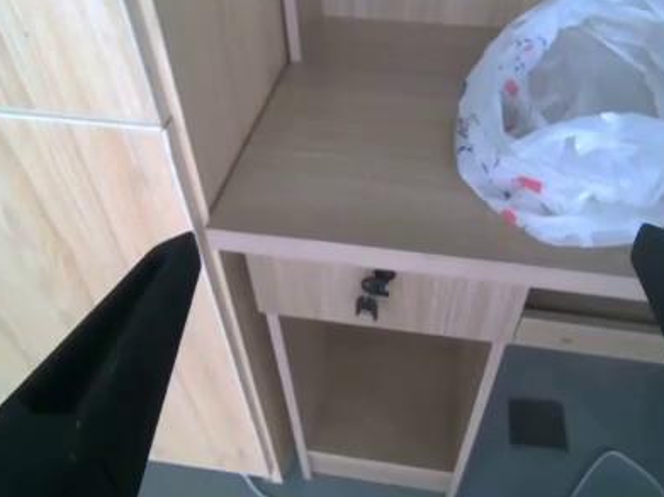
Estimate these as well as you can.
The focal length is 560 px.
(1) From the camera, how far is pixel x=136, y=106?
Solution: Roughly 45.7 cm from the viewpoint.
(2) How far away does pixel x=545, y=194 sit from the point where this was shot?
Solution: It's 48.1 cm away.
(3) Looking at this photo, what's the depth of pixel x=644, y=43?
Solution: Its depth is about 61.3 cm.
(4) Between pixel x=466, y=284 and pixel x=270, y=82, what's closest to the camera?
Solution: Pixel x=466, y=284.
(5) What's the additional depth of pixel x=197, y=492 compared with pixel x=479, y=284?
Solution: Something like 49.2 cm.
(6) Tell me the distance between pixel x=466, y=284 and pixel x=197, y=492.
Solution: Approximately 74.7 cm.
